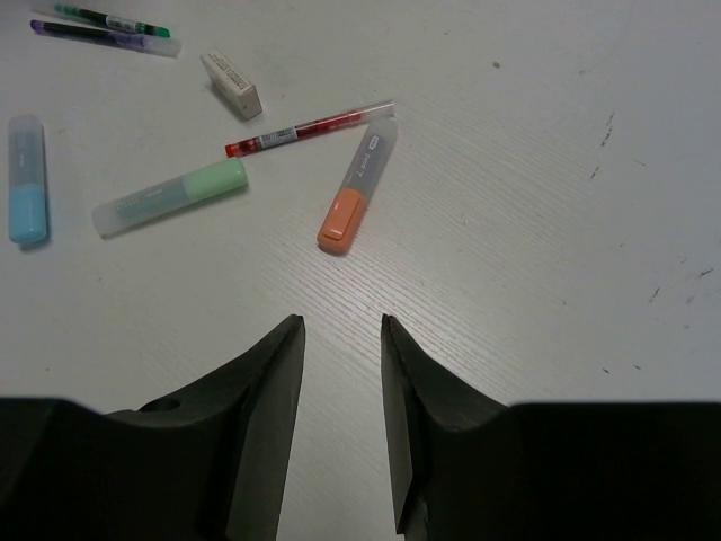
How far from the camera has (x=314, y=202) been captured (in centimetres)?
34.0

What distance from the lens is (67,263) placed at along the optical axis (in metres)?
0.327

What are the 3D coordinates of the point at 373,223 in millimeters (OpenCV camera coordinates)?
(9, -40, 333)

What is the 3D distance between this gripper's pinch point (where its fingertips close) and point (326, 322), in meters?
0.161

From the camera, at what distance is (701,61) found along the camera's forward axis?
0.380 meters

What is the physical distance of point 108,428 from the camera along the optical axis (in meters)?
0.041

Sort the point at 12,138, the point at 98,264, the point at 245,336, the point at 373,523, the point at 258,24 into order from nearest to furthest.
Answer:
the point at 373,523
the point at 245,336
the point at 98,264
the point at 12,138
the point at 258,24

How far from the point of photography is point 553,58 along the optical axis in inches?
15.09

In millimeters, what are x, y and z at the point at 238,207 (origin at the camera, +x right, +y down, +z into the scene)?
(-94, -53, 340)

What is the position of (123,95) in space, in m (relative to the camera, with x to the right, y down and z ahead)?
(-0.206, -0.158, 0.378)

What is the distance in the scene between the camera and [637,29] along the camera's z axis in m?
0.393

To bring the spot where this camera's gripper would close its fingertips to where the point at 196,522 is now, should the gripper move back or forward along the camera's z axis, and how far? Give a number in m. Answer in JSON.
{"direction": "back", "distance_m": 0.088}

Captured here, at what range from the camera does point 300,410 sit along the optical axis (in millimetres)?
289

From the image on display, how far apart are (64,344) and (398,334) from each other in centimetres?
28.5

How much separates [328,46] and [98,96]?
20.5cm

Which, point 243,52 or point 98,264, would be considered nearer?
point 98,264

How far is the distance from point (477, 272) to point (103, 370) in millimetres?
270

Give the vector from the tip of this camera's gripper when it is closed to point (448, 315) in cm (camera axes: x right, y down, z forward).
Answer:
(6.8, 1.0, 16.0)

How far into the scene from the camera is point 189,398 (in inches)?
3.12

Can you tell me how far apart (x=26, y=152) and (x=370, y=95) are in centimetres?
27.8

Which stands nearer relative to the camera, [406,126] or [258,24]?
[406,126]

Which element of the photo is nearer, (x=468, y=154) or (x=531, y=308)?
(x=531, y=308)

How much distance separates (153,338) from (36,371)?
0.082 metres

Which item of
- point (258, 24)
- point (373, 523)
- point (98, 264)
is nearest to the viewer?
point (373, 523)

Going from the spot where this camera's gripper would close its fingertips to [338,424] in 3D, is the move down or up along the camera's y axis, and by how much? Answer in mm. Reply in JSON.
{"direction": "down", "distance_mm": 79}

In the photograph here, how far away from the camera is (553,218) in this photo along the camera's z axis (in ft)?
1.090

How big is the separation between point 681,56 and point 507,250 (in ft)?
0.823
